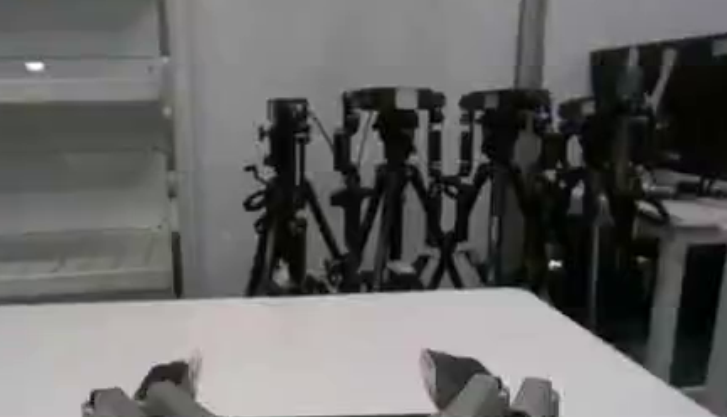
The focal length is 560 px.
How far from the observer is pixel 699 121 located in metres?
1.560

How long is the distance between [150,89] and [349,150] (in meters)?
0.442

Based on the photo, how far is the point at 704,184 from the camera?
178.9 cm

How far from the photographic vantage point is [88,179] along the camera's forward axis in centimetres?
134.1

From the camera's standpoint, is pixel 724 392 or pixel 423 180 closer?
pixel 724 392

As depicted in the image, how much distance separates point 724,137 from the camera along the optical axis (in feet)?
4.915

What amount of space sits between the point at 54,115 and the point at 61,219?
0.844 ft

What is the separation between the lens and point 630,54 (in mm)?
1744

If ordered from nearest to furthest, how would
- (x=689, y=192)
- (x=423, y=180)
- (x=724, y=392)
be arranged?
(x=724, y=392), (x=423, y=180), (x=689, y=192)

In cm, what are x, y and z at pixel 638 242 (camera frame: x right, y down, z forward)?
(65.3, 8.6, 140.5)

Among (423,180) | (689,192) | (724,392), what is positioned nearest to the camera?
(724,392)

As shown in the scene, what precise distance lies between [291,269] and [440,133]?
564 mm

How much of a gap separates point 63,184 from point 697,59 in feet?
5.349

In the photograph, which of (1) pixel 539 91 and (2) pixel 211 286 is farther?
(2) pixel 211 286

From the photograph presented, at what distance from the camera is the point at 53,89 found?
1.002 meters

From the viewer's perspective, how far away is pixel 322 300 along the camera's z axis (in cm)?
72.4

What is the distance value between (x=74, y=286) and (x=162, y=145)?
486 millimetres

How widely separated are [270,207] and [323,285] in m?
0.214

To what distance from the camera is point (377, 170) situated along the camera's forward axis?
134.8 centimetres

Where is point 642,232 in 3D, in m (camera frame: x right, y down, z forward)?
(0.663, 0.062, 1.413)

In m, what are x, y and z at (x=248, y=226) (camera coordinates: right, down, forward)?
(-0.343, 0.052, 1.620)

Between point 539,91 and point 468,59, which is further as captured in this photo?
point 468,59

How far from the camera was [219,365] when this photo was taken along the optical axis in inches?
20.95
